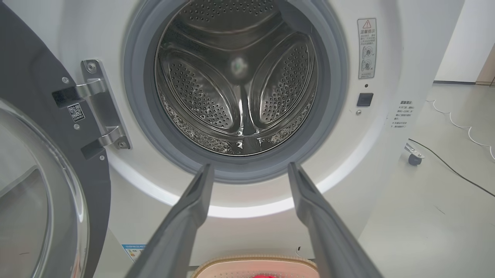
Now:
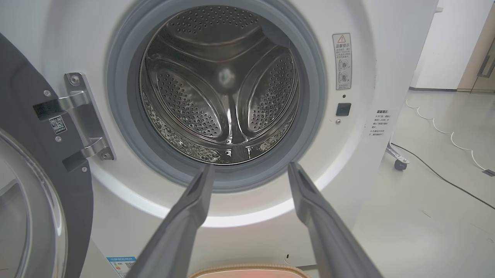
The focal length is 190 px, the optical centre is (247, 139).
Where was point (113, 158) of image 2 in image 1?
[129, 147]
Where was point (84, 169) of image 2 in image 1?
[102, 157]
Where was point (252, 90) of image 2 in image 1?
[265, 80]
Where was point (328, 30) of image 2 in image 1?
[353, 15]
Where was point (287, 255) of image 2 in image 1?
[299, 248]
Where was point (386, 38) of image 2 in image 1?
[415, 23]
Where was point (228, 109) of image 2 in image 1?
[239, 100]
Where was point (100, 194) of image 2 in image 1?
[117, 182]
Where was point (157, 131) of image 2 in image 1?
[171, 121]
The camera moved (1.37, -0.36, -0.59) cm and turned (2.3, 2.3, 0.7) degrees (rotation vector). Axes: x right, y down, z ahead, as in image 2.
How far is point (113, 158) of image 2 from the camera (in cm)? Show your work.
In image 1: (129, 147)
Lens distortion: small
With the camera's turn undone = (129, 147) rotated by (-2.3, -2.3, -0.7) degrees = (118, 157)
Disparity in x = 118 - 113 = 5 px, too small to triangulate
Estimated depth ~ 29.6 cm
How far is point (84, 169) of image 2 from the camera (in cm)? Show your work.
In image 1: (102, 157)
Lens distortion: small
With the camera's turn undone = (102, 157) rotated by (-2.3, -2.3, -0.7) degrees = (89, 167)
Disparity in x = 89 - 84 = 5 px, too small to triangulate
Estimated depth ~ 24.8 cm
